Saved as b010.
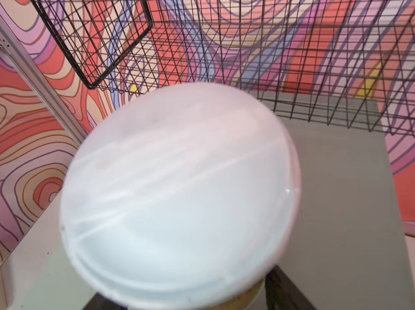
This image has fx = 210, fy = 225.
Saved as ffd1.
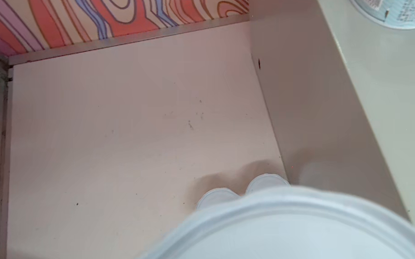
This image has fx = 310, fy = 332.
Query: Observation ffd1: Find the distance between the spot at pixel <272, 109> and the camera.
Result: 53.2 centimetres
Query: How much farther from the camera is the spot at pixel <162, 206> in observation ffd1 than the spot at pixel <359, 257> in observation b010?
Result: 41.5 centimetres
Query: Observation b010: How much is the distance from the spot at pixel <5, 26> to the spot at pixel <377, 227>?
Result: 73.3 centimetres
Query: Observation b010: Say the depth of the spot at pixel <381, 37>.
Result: 27.5 centimetres
